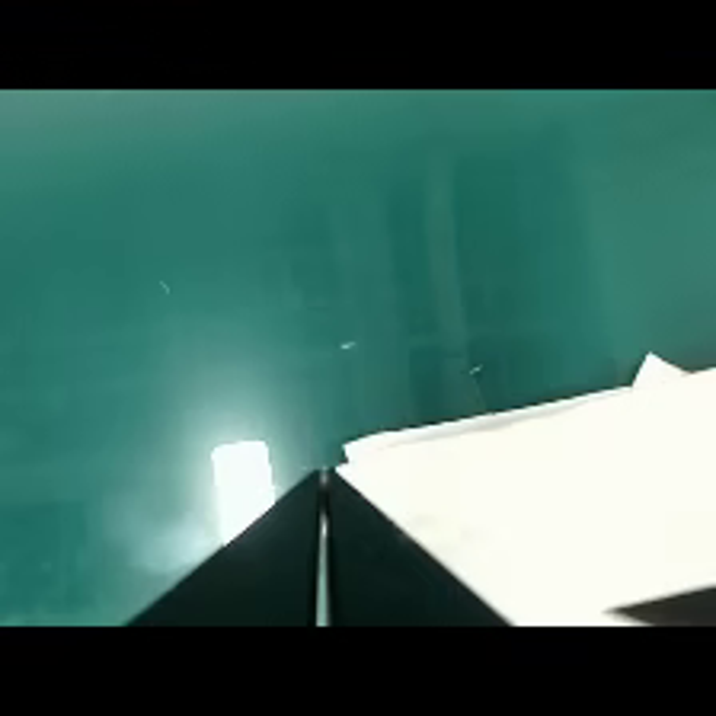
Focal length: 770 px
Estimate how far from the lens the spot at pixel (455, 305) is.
About 45.7 centimetres

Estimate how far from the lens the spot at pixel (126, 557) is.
About 43.9 centimetres

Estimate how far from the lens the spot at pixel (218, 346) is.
About 45.7 centimetres

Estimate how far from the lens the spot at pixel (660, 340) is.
About 44.9 centimetres

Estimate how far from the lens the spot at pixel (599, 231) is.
About 46.1 centimetres

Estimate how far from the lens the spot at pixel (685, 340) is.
About 44.8 centimetres

